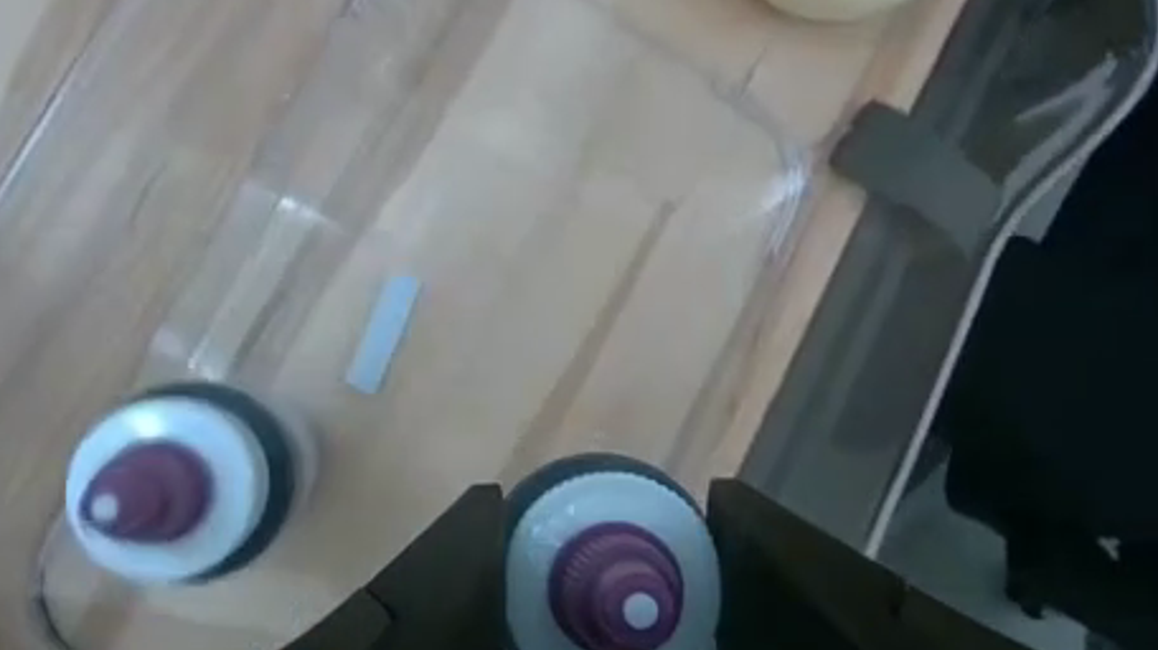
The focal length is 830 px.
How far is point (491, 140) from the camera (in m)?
0.237
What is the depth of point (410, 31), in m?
0.234
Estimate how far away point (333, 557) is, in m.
0.223
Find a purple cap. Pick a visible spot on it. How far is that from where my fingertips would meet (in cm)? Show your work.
Where the fingertips would meet: pixel (614, 519), depth ~ 11.0 cm
Purple cap: pixel (615, 572), depth ~ 9.1 cm
Ahead = object depth - fingertip depth = 9.1 - 11.0 = -1.9 cm
Right of the fingertips ~ -0.2 cm
Down from the fingertips ~ 0.3 cm
Distance = sqrt(ahead**2 + right**2 + down**2) = sqrt((-1.9)**2 + (-0.2)**2 + 0.3**2) = 1.9 cm
